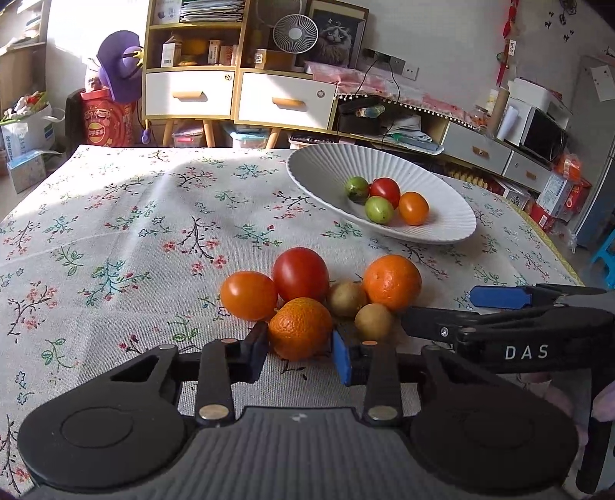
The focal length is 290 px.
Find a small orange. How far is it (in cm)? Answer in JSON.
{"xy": [300, 326], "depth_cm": 12.9}
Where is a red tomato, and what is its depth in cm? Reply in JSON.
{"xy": [300, 274], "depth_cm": 16.3}
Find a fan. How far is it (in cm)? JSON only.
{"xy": [295, 34], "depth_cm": 83.2}
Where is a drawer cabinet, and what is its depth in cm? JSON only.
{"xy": [238, 96], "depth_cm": 88.2}
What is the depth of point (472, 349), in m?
0.092
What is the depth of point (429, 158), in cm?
111.0
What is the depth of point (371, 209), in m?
0.252
